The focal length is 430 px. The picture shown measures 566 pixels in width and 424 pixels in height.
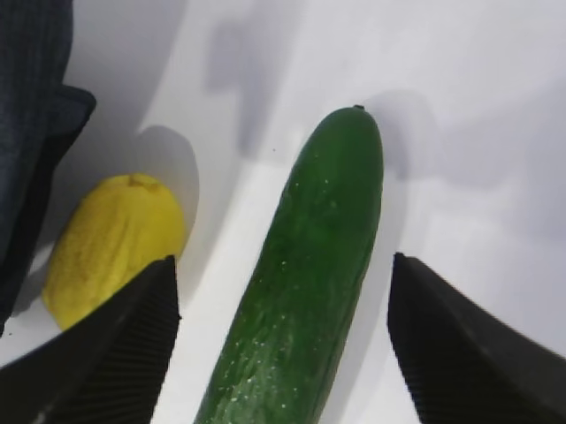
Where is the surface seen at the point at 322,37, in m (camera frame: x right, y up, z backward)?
(0.016, 0.069, -0.189)

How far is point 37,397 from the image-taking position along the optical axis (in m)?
0.062

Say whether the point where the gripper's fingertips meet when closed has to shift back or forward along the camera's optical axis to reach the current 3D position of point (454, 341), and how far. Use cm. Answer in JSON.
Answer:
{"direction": "back", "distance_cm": 4.0}

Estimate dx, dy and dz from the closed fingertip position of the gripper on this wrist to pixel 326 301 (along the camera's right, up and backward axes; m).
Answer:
(0.015, -0.011, -0.028)

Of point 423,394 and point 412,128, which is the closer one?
point 423,394

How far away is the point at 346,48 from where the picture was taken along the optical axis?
18.6 cm

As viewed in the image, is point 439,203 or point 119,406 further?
point 439,203

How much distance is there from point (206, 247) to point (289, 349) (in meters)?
0.065

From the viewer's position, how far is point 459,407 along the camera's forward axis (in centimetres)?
7.9

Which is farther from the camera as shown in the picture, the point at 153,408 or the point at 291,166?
the point at 291,166

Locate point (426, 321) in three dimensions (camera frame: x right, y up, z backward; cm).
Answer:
(3.1, -2.7, -9.4)

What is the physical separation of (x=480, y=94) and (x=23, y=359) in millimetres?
172

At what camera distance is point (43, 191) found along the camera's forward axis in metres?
0.202

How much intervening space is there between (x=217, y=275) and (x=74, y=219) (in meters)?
0.062

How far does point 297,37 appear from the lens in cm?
19.2

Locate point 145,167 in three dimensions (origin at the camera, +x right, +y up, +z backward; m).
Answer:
(-0.065, 0.013, -0.201)

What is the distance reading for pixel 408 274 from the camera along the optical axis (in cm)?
10.4

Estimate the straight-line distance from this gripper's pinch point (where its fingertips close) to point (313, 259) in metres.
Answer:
0.030

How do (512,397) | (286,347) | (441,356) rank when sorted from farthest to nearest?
(286,347) > (441,356) > (512,397)

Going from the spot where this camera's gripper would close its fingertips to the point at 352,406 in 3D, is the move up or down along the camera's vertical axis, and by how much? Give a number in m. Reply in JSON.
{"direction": "down", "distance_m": 0.060}

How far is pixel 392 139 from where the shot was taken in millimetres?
181

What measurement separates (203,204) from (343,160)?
2.79 inches

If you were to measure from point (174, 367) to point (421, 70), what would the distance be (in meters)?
0.165

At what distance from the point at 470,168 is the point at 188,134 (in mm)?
122

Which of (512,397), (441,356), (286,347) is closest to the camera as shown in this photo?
(512,397)

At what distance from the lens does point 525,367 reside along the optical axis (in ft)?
0.226

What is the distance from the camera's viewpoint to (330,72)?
187mm
